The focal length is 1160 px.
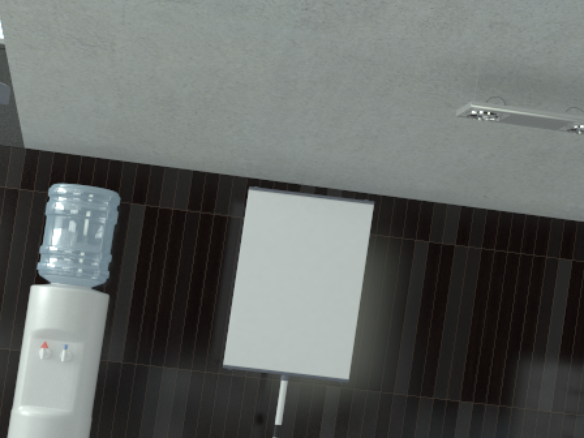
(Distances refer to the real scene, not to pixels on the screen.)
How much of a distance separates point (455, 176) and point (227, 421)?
5.96 feet

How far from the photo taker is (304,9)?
14.3 ft

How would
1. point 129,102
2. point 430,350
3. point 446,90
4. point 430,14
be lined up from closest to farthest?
point 430,14 < point 446,90 < point 129,102 < point 430,350

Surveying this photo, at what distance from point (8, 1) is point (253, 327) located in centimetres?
225

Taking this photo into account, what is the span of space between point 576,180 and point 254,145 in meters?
1.65

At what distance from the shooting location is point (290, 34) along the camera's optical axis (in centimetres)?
459

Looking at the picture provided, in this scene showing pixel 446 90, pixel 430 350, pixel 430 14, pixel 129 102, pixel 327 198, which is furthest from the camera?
pixel 430 350

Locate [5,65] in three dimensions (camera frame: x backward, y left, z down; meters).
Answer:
(-6.36, 1.57, -0.84)

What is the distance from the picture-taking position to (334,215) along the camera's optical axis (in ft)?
20.1

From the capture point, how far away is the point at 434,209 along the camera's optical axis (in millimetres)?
6623

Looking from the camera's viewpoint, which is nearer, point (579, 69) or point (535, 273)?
point (579, 69)

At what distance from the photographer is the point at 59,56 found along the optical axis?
5005 millimetres

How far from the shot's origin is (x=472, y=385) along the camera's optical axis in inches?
258

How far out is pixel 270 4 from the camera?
14.3 ft

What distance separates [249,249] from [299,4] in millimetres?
1988

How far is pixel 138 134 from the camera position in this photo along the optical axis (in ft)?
19.5

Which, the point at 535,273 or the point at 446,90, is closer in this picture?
the point at 446,90

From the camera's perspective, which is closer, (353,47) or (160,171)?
(353,47)

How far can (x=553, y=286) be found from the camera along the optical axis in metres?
6.68

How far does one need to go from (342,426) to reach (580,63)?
2665 mm

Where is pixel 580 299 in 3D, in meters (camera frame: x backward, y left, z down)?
(-6.70, -1.65, 0.46)

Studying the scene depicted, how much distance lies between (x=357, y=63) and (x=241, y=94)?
67cm

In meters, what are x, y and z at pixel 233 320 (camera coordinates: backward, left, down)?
(-6.01, 0.30, 0.53)
